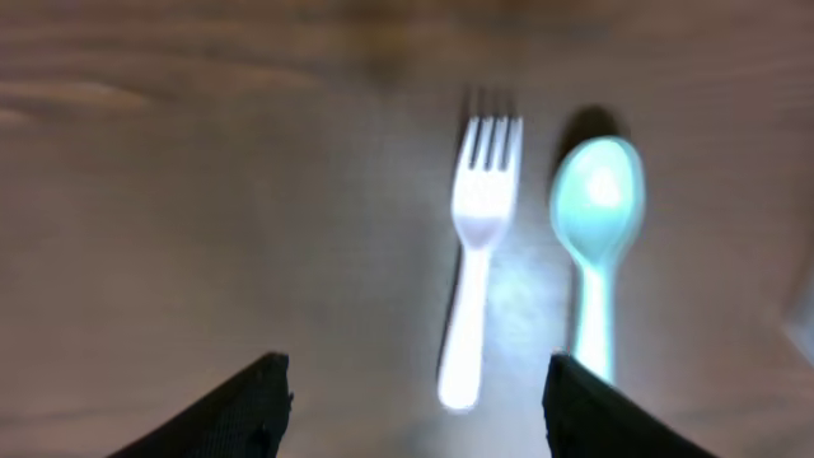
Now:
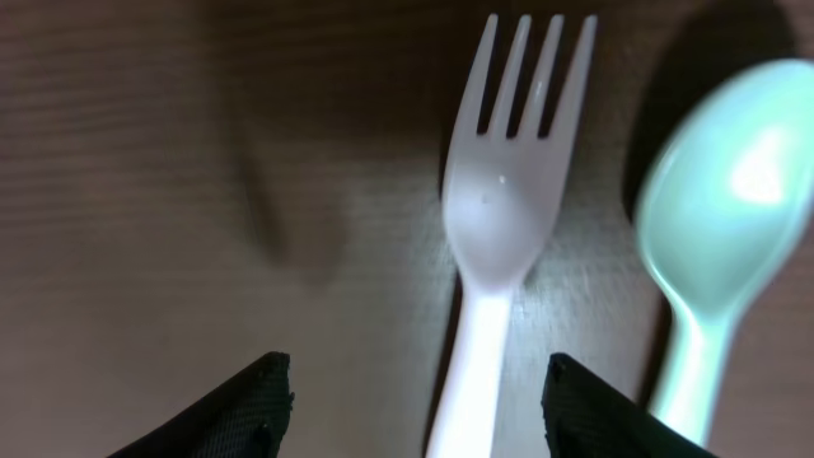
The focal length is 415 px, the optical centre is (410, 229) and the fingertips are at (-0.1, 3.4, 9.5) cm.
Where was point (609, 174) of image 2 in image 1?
[538, 186]
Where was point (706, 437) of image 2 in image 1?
[612, 347]
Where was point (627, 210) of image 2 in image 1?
[546, 205]
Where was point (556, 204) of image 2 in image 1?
[512, 204]
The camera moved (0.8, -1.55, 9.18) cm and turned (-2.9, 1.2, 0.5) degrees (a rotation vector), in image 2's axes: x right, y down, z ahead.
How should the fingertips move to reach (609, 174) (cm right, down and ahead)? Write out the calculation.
In image 1: (538, 186)
Lens distortion: small
Corrected for the turn = (538, 186) rotated by (2.9, -1.2, -0.5) degrees = (529, 164)
Shift in x = 529 - 609 = -80 px
Pixels from centre = 529 - 410 = 119 px
Depth = (focal length * move right - pixels from centre * move ahead) / shift = (415 * 0.8 - 119 * 9.18) / (-80) = (332 - 1092.42) / (-80) = -760.42 / (-80) = 9.5 cm
Right of the camera = (x - centre x) * depth / focal length = (609 - 410) * 9.5 / 415 = 4.6 cm
Down from the camera = (y - centre y) * depth / focal length = (174 - 229) * 9.5 / 415 = -1.3 cm
Offset = (right, down, depth) - fingertips = (4.6, -1.3, 9.5) - (-0.1, 3.4, 9.5) = (4.7, -4.7, 0.0) cm
Between the fingers? no
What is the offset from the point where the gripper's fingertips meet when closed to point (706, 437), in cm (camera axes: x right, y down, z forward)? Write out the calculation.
In image 1: (612, 347)
Lens distortion: small
Corrected for the turn = (612, 347) rotated by (2.9, -1.2, -0.5) degrees = (600, 322)
Shift in y = 322 - 437 = -115 px
Pixels from centre = 322 - 229 = 93 px
Depth = (focal length * move down - pixels from centre * move ahead) / shift = (415 * (-1.55) - 93 * 9.18) / (-115) = (-643.25 - 853.74) / (-115) = -1496.99 / (-115) = 13.0 cm
Right of the camera ~ 9.4 cm
Down from the camera ~ 6.6 cm
Offset = (right, down, depth) - fingertips = (9.4, 6.6, 13.0) - (-0.1, 3.4, 9.5) = (9.5, 3.2, 3.5) cm
Between the fingers? no
